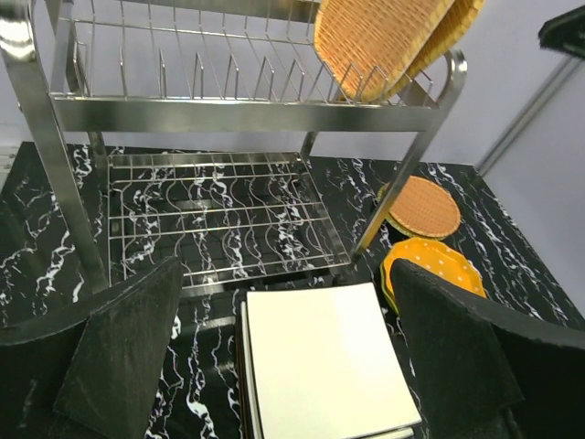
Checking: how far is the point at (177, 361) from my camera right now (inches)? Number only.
19.8
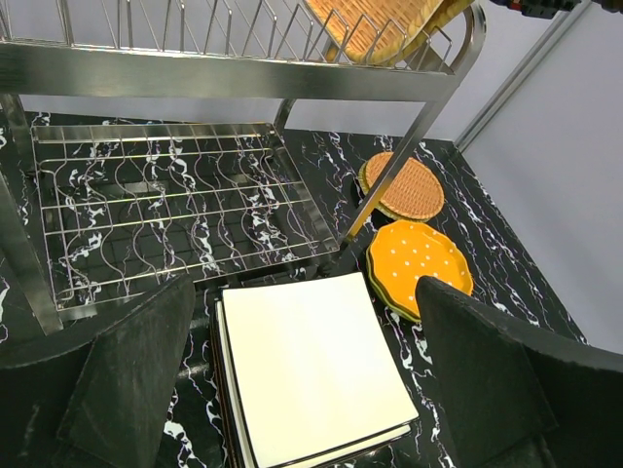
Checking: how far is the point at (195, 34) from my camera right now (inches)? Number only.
23.1
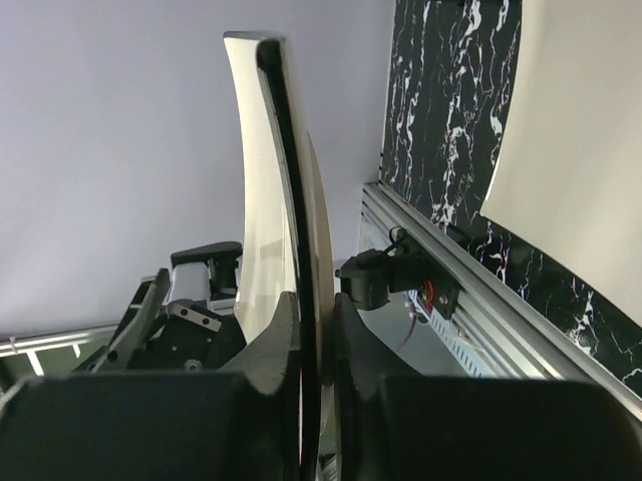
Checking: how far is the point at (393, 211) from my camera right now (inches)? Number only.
30.4
